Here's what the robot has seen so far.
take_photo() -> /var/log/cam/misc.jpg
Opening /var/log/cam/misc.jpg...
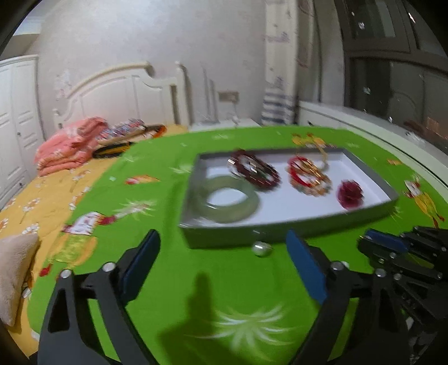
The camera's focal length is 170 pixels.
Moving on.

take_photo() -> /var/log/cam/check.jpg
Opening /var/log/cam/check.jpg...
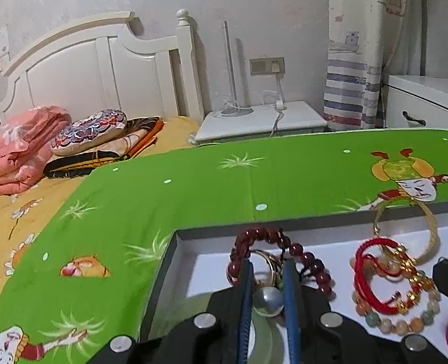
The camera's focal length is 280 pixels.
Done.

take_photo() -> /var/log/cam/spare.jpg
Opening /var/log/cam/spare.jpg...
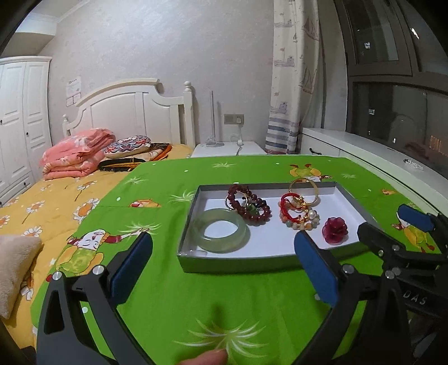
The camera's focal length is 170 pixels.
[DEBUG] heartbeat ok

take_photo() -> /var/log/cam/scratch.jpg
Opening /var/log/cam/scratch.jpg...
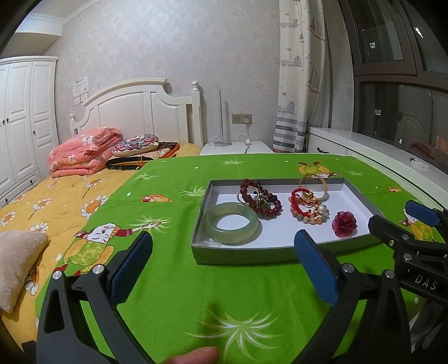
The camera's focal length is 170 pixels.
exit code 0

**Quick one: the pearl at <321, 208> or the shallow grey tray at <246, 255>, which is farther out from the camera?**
The pearl is the farther one.

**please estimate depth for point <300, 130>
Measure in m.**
Point <300, 130> sits about 0.966 m away.

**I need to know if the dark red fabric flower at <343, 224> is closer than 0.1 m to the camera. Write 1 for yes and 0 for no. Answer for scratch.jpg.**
0

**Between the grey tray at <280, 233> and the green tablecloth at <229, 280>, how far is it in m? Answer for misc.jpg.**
roughly 0.065 m

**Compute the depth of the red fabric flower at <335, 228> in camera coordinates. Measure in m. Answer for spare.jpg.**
It's about 0.205 m away.

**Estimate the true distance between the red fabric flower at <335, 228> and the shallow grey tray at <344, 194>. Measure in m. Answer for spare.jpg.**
Around 0.119 m, point to point.

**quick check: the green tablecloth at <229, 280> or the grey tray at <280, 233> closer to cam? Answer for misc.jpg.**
The green tablecloth is closer.

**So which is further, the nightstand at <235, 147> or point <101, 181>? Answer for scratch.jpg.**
The nightstand at <235, 147> is further away.

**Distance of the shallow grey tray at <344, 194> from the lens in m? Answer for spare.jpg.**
About 0.282 m.

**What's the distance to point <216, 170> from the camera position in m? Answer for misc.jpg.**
Somewhere near 0.298 m.

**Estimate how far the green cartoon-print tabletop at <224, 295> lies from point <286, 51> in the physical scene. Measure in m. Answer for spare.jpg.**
Just about 1.417 m.

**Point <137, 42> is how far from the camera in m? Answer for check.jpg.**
Maybe 1.230 m.

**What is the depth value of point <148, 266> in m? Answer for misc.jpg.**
The depth is 0.085 m.

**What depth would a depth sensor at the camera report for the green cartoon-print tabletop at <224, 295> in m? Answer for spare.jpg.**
It's about 0.158 m away.

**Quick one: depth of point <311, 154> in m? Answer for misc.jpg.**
0.291 m or so.

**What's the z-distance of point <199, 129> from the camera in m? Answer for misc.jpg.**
That's 1.221 m.

